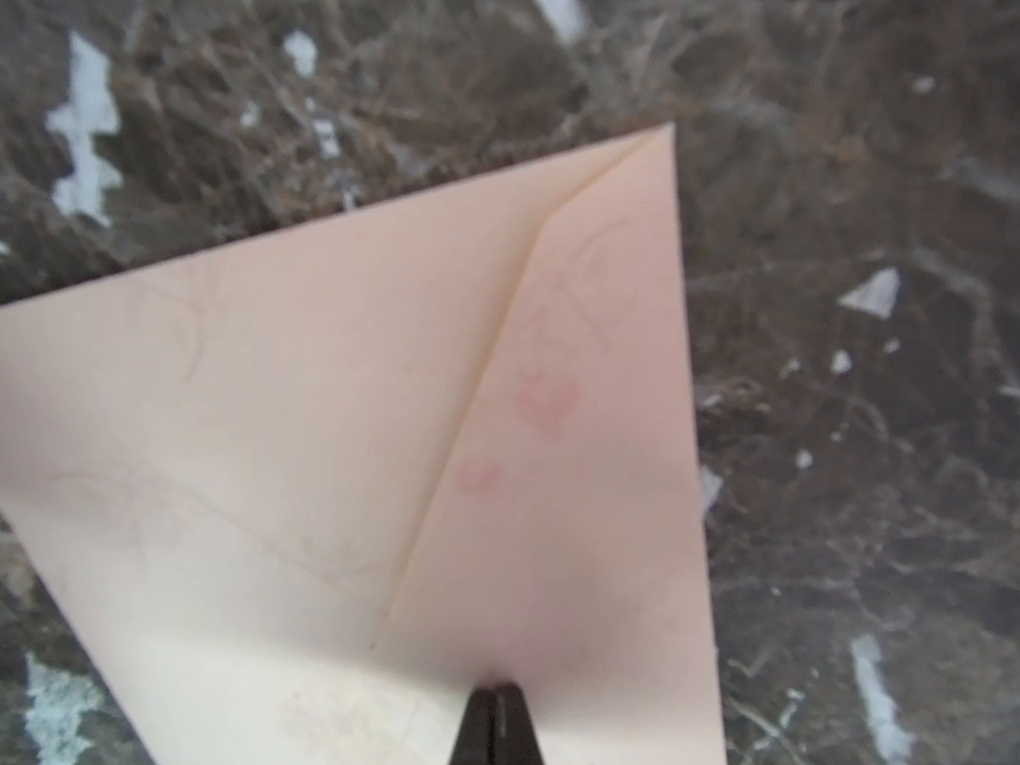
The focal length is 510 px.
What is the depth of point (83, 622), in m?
0.092
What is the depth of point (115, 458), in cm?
8.0
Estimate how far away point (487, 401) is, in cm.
7.4
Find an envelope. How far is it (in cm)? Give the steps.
Location: (330, 456)
Edge pixels: (19, 538), (698, 480)
Apparent span = √((698 - 19)² + (538 - 480)²) = 681 px
Physical span ≈ 11.2 cm
Depth = focal length · physical span / apparent span = 510 · 11.2 / 681 = 8.4 cm
